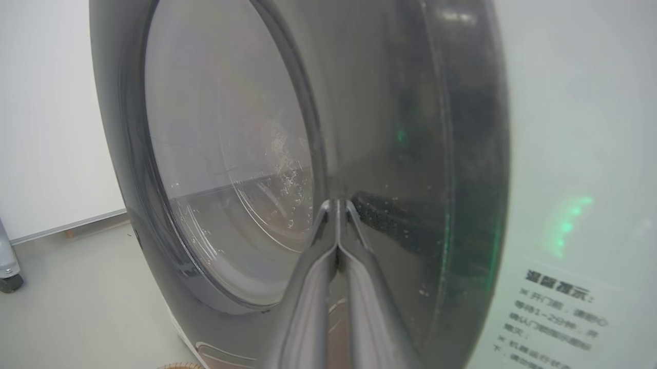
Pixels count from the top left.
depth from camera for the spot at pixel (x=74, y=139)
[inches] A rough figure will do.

30 in

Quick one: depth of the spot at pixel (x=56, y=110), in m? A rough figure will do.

0.71 m

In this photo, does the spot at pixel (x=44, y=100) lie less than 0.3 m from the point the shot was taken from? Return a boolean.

False

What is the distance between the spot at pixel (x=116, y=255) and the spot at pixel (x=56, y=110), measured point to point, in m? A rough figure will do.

0.47 m

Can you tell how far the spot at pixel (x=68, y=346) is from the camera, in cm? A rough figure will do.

50 cm

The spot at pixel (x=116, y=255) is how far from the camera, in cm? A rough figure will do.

80 cm

